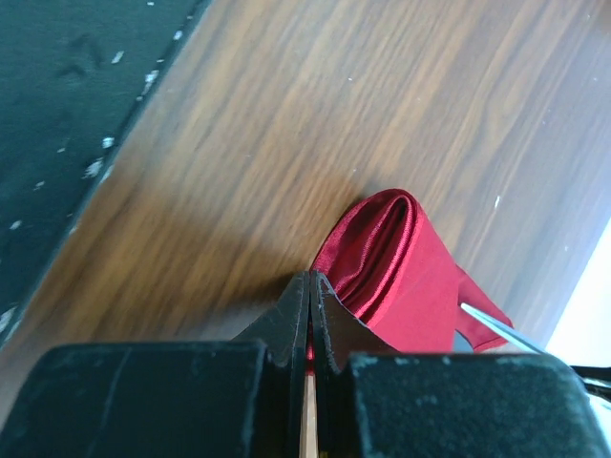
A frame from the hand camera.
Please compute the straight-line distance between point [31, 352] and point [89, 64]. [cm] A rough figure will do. Around 7 centimeters, point to point.
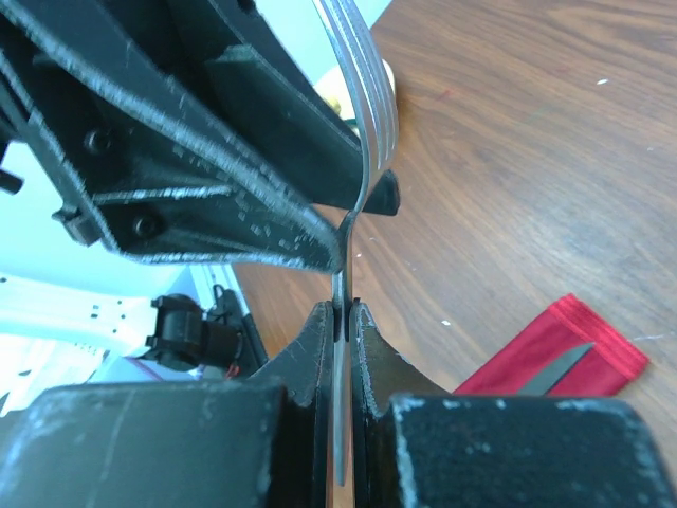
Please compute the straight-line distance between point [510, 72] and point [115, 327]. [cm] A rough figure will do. Around 52 centimeters, point to point.
